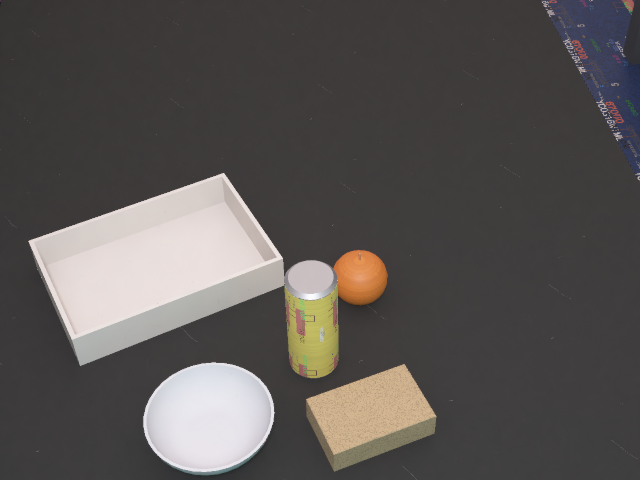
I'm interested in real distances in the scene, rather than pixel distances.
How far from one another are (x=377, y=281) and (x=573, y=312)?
225mm

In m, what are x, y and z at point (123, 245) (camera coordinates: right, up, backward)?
(-0.237, -0.007, -1.190)

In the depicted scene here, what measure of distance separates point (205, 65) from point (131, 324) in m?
0.526

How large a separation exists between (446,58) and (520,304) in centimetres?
48.3

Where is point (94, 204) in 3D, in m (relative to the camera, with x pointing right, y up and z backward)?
(-0.285, 0.045, -1.247)

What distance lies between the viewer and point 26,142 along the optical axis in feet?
4.385

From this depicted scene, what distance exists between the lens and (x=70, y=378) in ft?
3.459

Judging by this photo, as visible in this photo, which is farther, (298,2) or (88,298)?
(298,2)

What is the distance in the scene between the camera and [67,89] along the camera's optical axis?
1.419 m

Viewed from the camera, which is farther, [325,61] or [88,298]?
[325,61]

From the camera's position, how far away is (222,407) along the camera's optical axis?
101.9 centimetres

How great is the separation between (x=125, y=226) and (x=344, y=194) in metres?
0.276

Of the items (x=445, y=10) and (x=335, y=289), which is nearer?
(x=335, y=289)

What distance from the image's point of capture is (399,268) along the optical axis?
1158 mm

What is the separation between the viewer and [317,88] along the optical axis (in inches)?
55.49

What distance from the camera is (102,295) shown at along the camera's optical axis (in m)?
1.133

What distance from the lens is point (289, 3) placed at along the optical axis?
1.570 m
